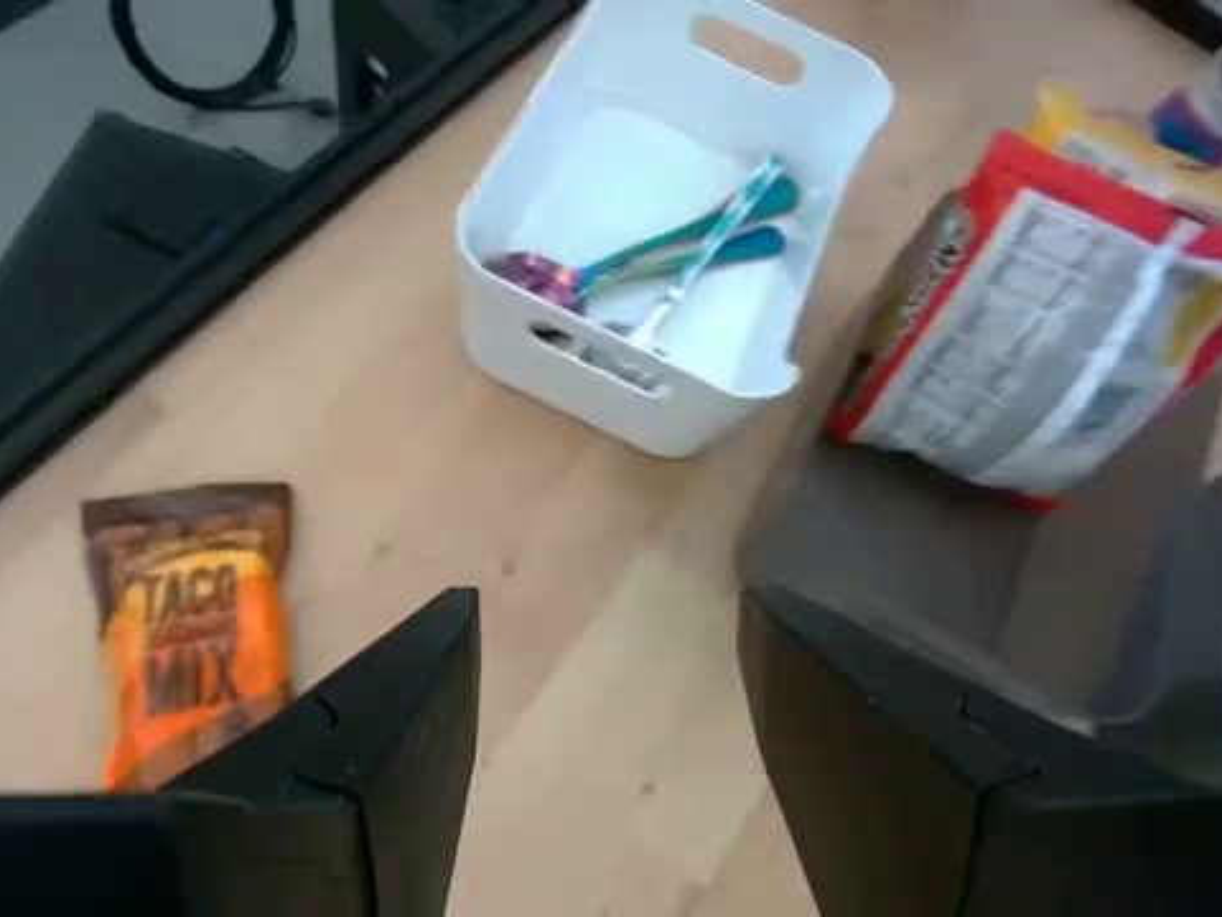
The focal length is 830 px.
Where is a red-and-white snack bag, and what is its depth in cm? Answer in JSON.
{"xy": [1057, 306], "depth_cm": 29.6}
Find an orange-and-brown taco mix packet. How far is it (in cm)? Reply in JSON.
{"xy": [192, 625], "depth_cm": 28.7}
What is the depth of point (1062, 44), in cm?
52.4
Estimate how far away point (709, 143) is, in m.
0.430
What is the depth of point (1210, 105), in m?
0.407
